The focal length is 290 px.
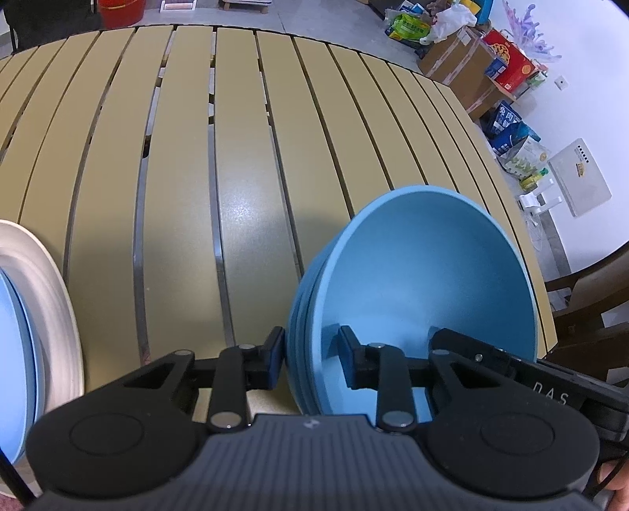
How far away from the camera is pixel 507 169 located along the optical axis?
1.48 m

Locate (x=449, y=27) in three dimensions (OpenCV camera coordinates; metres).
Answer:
(0.808, -1.424, 1.200)

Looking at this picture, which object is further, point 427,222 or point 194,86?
point 194,86

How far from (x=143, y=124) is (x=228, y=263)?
0.15m

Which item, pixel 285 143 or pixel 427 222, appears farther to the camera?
pixel 285 143

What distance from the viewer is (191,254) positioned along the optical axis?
0.18 metres

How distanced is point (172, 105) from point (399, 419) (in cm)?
28.5

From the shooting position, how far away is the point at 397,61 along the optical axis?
4.997ft

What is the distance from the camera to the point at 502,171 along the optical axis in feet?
4.85

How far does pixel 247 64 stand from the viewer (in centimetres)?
27.2

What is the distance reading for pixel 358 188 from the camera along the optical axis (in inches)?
10.19

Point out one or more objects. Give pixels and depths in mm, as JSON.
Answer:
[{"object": "slatted tan table", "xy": [177, 177], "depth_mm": 198}]

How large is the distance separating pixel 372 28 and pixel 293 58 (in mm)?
2067

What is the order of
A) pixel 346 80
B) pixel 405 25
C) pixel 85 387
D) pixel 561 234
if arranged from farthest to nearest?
pixel 405 25 > pixel 561 234 > pixel 346 80 > pixel 85 387

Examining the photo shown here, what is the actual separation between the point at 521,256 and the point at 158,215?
43.7 centimetres

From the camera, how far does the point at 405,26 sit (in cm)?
157.0

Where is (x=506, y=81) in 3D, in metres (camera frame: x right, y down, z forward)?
(1.107, -1.050, 1.180)

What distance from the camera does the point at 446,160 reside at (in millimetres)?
340
